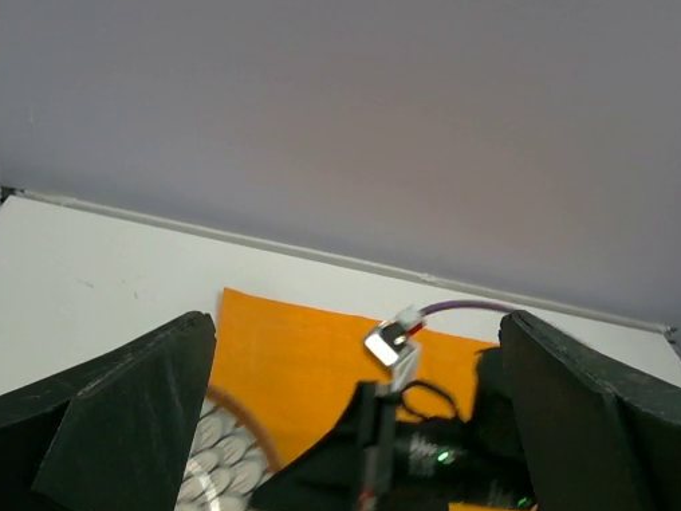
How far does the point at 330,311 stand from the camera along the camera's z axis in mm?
713

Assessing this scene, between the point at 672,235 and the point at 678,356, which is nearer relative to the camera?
the point at 672,235

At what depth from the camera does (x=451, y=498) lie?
360 millimetres

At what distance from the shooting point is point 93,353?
55.6 cm

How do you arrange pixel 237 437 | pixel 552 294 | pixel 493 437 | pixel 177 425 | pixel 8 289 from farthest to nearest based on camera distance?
1. pixel 552 294
2. pixel 8 289
3. pixel 237 437
4. pixel 493 437
5. pixel 177 425

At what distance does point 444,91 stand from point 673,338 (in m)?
0.709

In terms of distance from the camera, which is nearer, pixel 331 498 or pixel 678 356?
pixel 331 498

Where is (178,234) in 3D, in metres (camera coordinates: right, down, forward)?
(-0.223, -0.030, 0.746)

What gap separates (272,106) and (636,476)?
65.8 centimetres

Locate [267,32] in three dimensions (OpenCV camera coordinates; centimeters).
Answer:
(-8.4, -25.9, 62.0)

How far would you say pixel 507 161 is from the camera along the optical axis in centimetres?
74.0

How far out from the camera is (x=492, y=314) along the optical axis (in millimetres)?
826

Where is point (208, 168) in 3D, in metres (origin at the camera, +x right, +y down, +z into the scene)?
(-0.178, -0.118, 0.730)

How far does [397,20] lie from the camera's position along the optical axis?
61.5cm

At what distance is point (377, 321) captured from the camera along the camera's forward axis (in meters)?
0.724

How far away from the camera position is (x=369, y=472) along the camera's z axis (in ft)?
1.167

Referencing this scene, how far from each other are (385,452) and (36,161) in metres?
0.613

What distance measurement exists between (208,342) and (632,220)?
33.21 inches

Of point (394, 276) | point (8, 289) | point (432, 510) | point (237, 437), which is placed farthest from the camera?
point (394, 276)

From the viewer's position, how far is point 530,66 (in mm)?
653

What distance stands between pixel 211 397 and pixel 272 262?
369mm

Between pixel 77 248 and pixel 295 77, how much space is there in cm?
34.1

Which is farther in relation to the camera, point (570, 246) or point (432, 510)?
point (570, 246)
